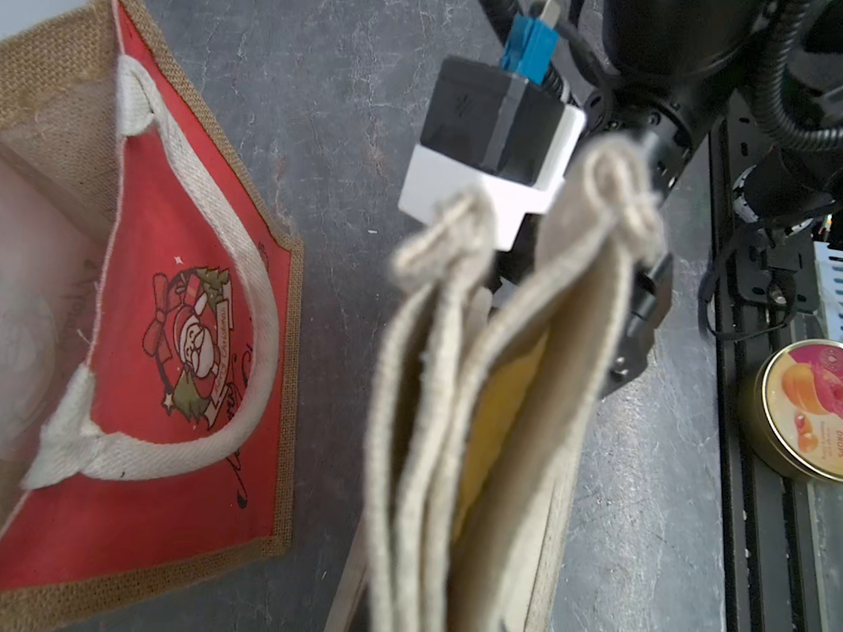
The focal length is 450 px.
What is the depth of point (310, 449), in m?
0.368
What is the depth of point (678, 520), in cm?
34.8
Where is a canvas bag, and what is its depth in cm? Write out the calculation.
Position in the image: (65, 487)
Opposite edges: (43, 23), (43, 630)
Apparent span = 630 - 23 = 607 px
Actual span ≈ 23.1 cm
Depth = focal length · actual span / apparent span = 450 · 23.1 / 607 = 17.1 cm
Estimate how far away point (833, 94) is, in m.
0.197
